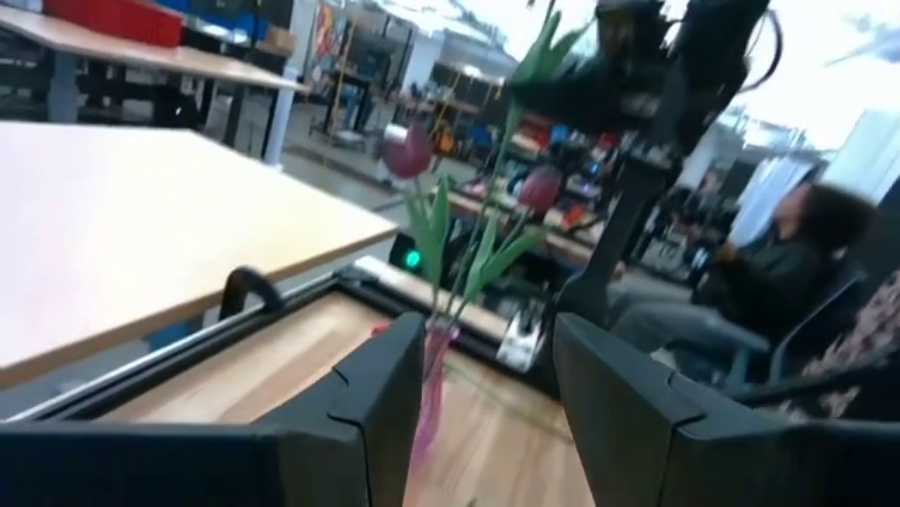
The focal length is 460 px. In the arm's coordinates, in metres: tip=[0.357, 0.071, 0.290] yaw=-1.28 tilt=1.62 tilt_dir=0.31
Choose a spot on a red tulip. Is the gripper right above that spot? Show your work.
Red tulip: pixel (408, 155)
Where the gripper would land: below the picture
Offset right in the picture ≈ -0.054 m
Offset up in the picture ≈ 0.313 m
Picture right, in the arm's axes = (cos(yaw), sin(yaw)) = (cos(-1.28), sin(-1.28)) = (0.287, -0.958)
Picture up, in the arm's axes = (-sin(yaw), cos(yaw)) = (0.958, 0.287)
Move = offset right × picture right + offset up × picture up = -0.054 × (0.287, -0.958) + 0.313 × (0.958, 0.287) = (0.284, 0.142) m
Target = tip + move = (0.357, 0.071) + (0.284, 0.142) = (0.641, 0.213) m
Distance to move = √(0.284² + 0.142²) = 0.318 m
Lined up (within 0.02 m)? 0.318 ≥ 0.02, so no
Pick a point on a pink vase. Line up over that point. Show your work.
Pink vase: pixel (442, 333)
Where the gripper would land: below the picture
Offset right in the picture ≈ 0.029 m
Offset up in the picture ≈ 0.310 m
Picture right, in the arm's axes = (cos(yaw), sin(yaw)) = (cos(-1.28), sin(-1.28)) = (0.287, -0.958)
Picture up, in the arm's axes = (-sin(yaw), cos(yaw)) = (0.958, 0.287)
Move = offset right × picture right + offset up × picture up = 0.029 × (0.287, -0.958) + 0.310 × (0.958, 0.287) = (0.305, 0.061) m
Target = tip + move = (0.357, 0.071) + (0.305, 0.061) = (0.662, 0.132) m
Distance to move = √(0.305² + 0.061²) = 0.311 m
Lined up before moving (within 0.02 m)? 0.311 ≥ 0.02, so no
